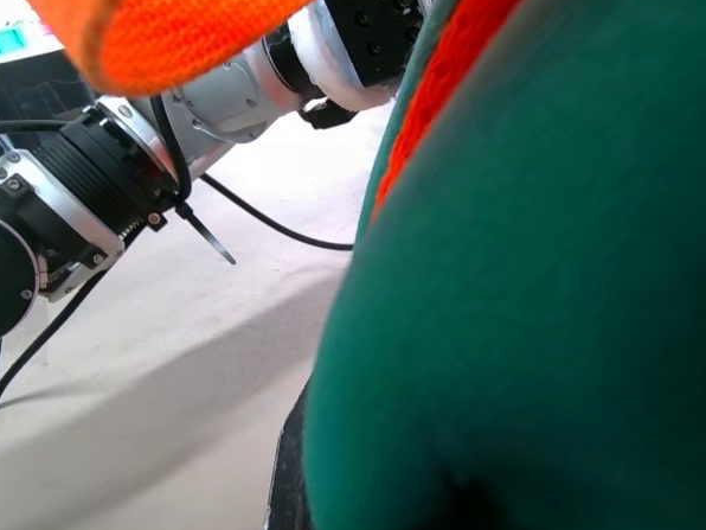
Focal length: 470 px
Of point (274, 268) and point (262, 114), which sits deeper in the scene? Point (274, 268)
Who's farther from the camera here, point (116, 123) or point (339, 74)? Point (116, 123)
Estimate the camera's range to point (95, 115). 223 mm
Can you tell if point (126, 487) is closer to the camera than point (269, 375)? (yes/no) Yes
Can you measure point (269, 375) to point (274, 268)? 108 mm
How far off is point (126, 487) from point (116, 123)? 185 mm
